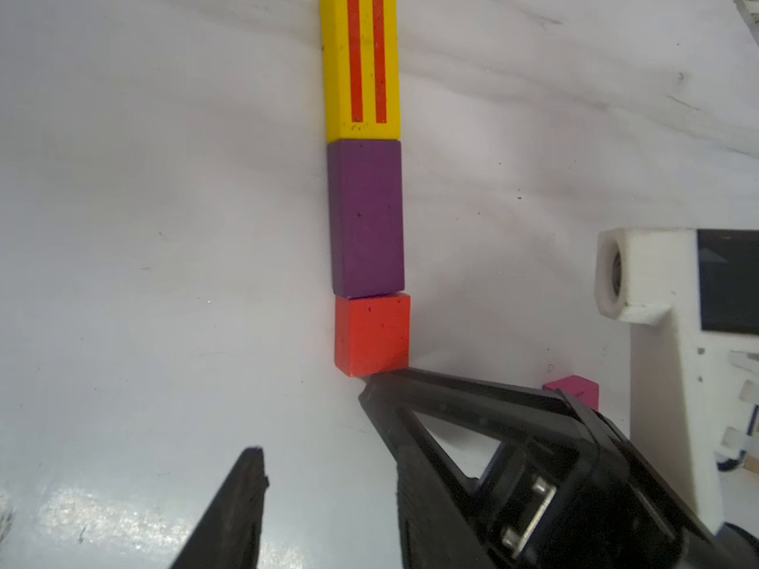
(1) Give me the fingertip distance to the yellow block located at [358, 0]. Use cm. No need to be exact.
Solution: 15 cm
(2) Give me the fingertip distance to the purple block located at [366, 216]. Use cm. No need to be exact.
Solution: 9 cm
(3) Give me the fingertip distance to the red block located at [370, 344]. Use cm. No need to be exact.
Solution: 7 cm
